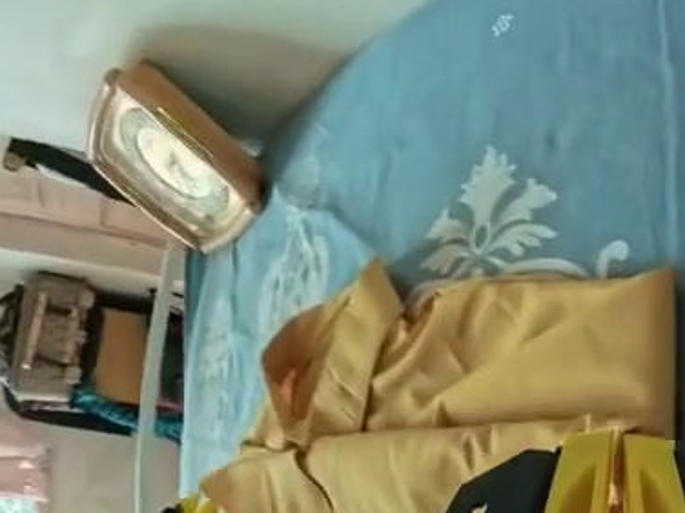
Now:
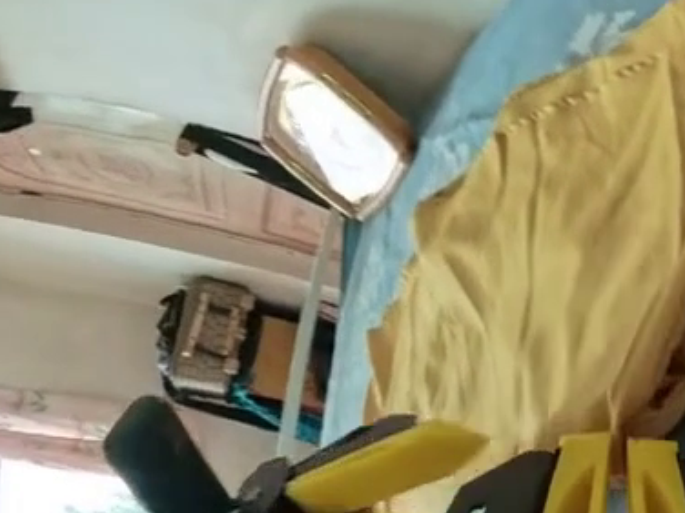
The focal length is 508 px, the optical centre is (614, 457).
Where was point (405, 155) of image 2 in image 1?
[254, 198]
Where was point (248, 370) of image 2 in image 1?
[91, 373]
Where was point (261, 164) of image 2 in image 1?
[92, 181]
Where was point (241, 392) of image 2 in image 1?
[86, 397]
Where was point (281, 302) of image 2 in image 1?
[123, 293]
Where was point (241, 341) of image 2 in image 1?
[82, 344]
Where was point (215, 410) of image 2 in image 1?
[59, 419]
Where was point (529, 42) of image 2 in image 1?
[403, 130]
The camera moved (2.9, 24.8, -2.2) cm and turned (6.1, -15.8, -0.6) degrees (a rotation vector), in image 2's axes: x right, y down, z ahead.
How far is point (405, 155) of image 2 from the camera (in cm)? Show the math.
Match in image 1: (254, 198)
Lens distortion: too large to triangulate
Estimated depth ≈ 85.9 cm
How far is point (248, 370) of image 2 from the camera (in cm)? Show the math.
Match in image 1: (91, 373)
Lens distortion: too large to triangulate
Estimated depth ≈ 218.1 cm
